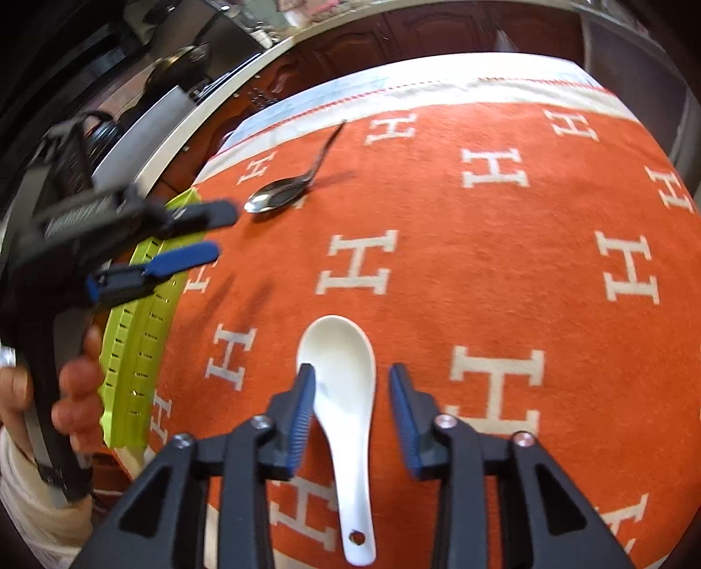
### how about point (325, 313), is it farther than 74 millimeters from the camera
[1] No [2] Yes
[2] Yes

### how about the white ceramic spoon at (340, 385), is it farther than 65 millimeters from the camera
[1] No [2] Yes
[2] Yes

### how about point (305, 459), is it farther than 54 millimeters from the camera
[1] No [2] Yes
[2] Yes

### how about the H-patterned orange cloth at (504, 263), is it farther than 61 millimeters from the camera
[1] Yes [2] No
[1] Yes

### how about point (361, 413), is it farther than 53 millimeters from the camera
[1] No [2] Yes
[2] Yes

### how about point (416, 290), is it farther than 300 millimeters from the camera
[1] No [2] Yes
[1] No

